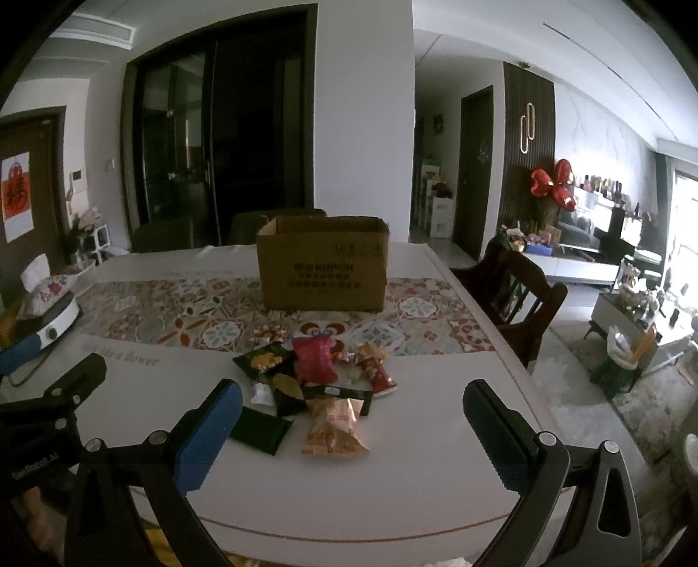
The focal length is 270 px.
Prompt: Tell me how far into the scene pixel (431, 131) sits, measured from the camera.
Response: I'd estimate 3639 mm.

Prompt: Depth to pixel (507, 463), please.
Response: Roughly 64 mm from the viewpoint.

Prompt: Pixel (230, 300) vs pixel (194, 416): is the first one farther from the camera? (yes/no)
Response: Yes

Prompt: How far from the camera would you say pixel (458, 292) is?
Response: That's 576 mm.

